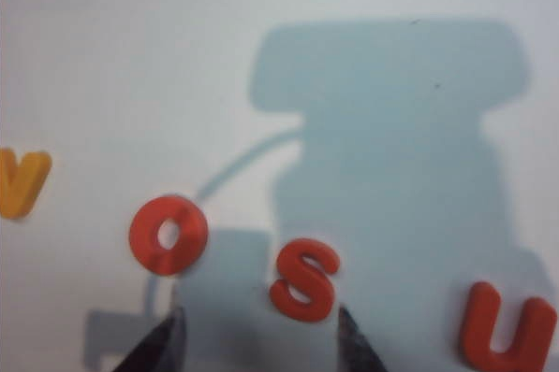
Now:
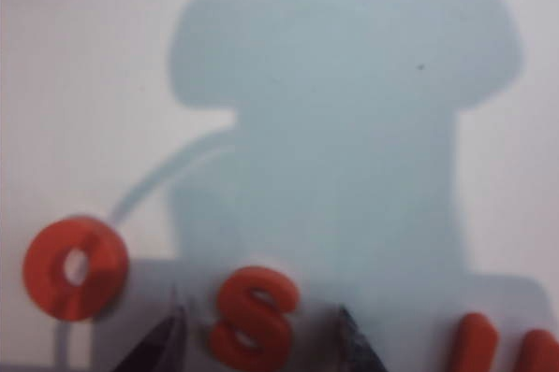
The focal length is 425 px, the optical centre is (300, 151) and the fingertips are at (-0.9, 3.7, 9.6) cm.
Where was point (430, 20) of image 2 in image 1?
[446, 47]
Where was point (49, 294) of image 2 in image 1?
[147, 253]
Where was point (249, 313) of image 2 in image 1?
[302, 273]
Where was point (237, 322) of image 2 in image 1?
[292, 281]
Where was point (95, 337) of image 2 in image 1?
[178, 290]
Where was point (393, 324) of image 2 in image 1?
[415, 288]
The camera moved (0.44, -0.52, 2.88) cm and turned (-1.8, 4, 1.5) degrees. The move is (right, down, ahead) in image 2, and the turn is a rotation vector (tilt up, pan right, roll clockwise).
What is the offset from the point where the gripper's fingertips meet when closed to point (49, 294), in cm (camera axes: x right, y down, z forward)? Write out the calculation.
Same point in image 1: (147, 253)
Lens distortion: small
Without the rotation = (147, 253) rotated by (1.8, -4, -1.5) degrees = (116, 246)
Shift in x = 116 - 49 = 67 px
Pixels from centre = 116 - 300 = -184 px
Depth = (focal length × move right - pixels from centre × move ahead) / shift = (425 × 0.44 - (-184) × 2.88) / 67 = (187 - (-529.92)) / 67 = 716.92 / 67 = 10.7 cm
Right of the camera = (x - centre x) × depth / focal length = (49 - 300) × 10.7 / 425 = -6.3 cm
Down from the camera = (y - centre y) × depth / focal length = (294 - 151) × 10.7 / 425 = 3.6 cm
From the fingertips = (right, down, depth) - fingertips = (-6.3, 3.6, 10.7) - (-0.9, 3.7, 9.6) = (-5.4, -0.1, 1.1) cm
Between the fingers? no
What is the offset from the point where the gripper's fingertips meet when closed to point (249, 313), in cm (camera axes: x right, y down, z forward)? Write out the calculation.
Same point in image 1: (302, 273)
Lens distortion: small
Without the rotation = (302, 273) rotated by (1.8, -4, -1.5) degrees = (275, 259)
Shift in y = 259 - 313 = -54 px
Pixels from centre = 259 - 151 = 108 px
Depth = (focal length × move down - pixels from centre × move ahead) / shift = (425 × (-0.52) - 108 × 2.88) / (-54) = (-221 - 311.04) / (-54) = -532.04 / (-54) = 9.9 cm
Right of the camera = (x - centre x) × depth / focal length = (249 - 300) × 9.9 / 425 = -1.2 cm
Down from the camera = (y - centre y) × depth / focal length = (313 - 151) × 9.9 / 425 = 3.8 cm
From the fingertips = (right, down, depth) - fingertips = (-1.2, 3.8, 9.9) - (-0.9, 3.7, 9.6) = (-0.3, 0.1, 0.3) cm
Between the fingers? yes
